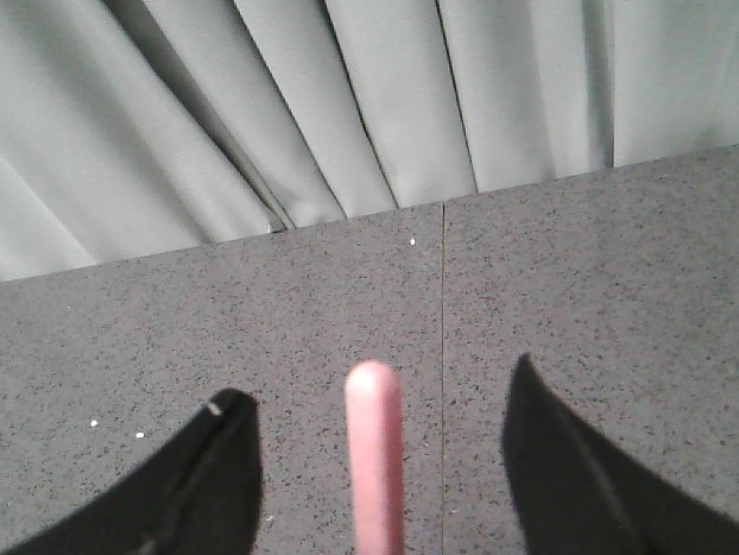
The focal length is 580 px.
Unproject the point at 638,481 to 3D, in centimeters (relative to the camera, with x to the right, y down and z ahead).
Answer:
(3.5, 2.7, 7.8)

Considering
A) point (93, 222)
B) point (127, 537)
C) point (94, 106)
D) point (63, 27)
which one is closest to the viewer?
point (127, 537)

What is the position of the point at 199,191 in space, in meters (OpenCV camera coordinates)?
(-0.158, -0.079, 0.541)

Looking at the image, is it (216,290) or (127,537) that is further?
(216,290)

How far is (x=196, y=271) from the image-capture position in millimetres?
529

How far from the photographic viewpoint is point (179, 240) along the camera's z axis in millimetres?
564

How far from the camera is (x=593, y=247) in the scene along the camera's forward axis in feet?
1.338

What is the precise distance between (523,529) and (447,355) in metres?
0.282

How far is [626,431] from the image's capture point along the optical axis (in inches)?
11.87

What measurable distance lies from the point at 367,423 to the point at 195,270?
1.536ft

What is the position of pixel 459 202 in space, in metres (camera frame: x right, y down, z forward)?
(0.076, -0.063, 0.494)

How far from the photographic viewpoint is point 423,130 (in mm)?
463

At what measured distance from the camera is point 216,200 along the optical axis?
1.771 feet

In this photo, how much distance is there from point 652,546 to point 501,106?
42.1cm

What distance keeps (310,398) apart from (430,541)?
0.122m

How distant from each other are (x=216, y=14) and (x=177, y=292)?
23.0 cm

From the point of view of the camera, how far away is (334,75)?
0.447m

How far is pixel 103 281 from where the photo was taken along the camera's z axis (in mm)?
562

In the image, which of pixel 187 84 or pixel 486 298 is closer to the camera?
pixel 486 298

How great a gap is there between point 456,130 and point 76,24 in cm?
30.0

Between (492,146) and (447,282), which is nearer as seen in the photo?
(447,282)

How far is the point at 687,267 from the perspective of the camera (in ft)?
1.219

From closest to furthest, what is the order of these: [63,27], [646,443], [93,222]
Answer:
1. [646,443]
2. [63,27]
3. [93,222]
